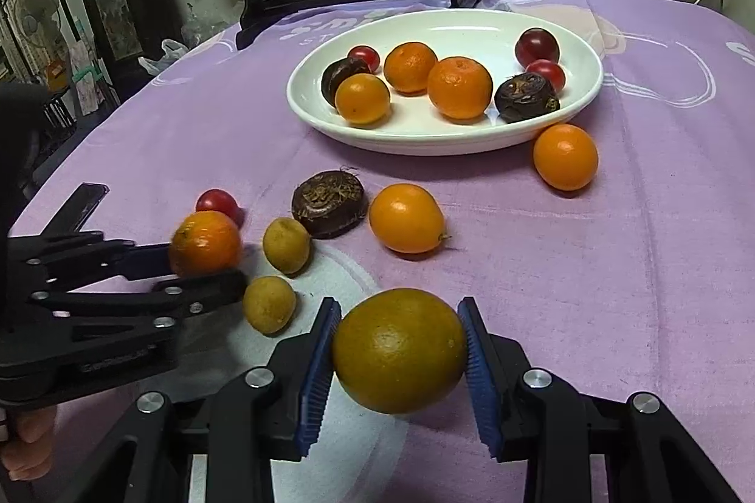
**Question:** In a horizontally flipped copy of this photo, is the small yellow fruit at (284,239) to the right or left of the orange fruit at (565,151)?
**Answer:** Right.

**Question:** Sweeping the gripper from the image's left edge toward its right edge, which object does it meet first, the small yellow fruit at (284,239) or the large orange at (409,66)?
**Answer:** The small yellow fruit.

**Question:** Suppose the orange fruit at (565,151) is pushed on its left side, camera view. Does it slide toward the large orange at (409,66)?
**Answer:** No.

